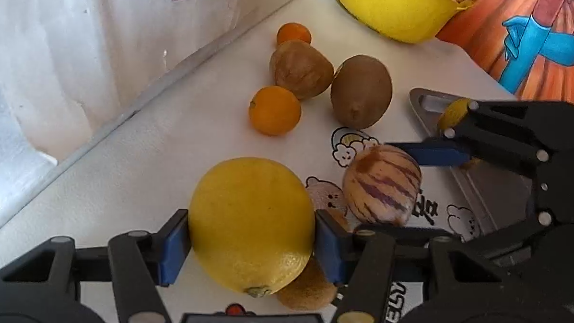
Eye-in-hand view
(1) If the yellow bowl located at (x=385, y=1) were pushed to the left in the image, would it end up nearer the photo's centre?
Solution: yes
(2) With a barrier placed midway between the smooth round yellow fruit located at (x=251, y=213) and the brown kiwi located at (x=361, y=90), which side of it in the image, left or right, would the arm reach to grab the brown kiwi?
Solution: right
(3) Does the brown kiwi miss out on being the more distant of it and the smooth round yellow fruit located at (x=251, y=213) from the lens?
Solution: no
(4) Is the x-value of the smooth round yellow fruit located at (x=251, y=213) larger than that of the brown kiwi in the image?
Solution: no
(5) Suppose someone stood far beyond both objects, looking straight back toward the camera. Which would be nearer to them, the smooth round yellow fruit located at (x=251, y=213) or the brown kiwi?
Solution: the brown kiwi
